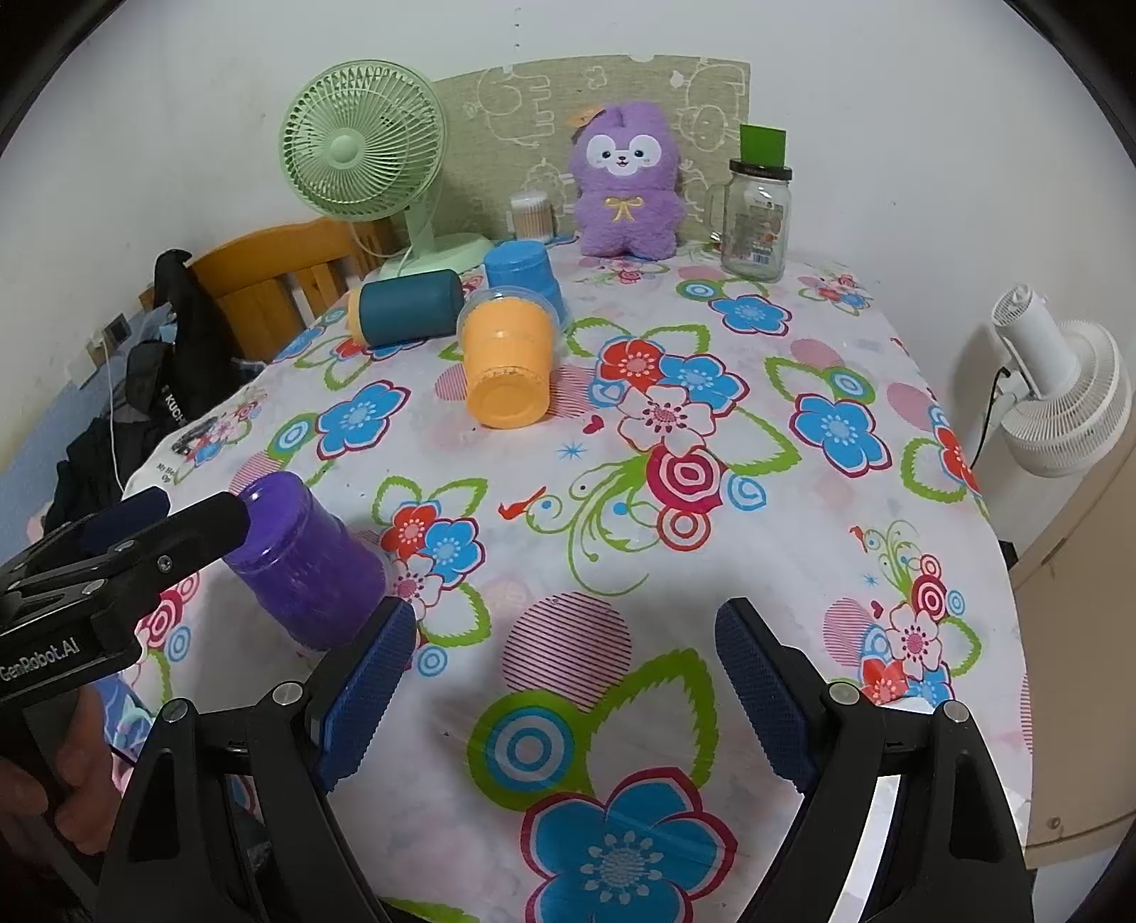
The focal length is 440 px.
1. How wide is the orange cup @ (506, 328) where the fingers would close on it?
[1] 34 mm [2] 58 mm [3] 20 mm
[2] 58 mm
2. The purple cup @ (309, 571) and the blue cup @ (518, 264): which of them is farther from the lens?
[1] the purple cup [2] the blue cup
[2] the blue cup
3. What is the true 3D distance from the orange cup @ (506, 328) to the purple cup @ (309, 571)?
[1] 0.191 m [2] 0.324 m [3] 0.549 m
[1] 0.191 m
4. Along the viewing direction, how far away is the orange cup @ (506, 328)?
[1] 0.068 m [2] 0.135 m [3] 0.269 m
[3] 0.269 m
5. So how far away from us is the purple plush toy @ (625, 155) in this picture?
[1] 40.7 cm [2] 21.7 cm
[1] 40.7 cm
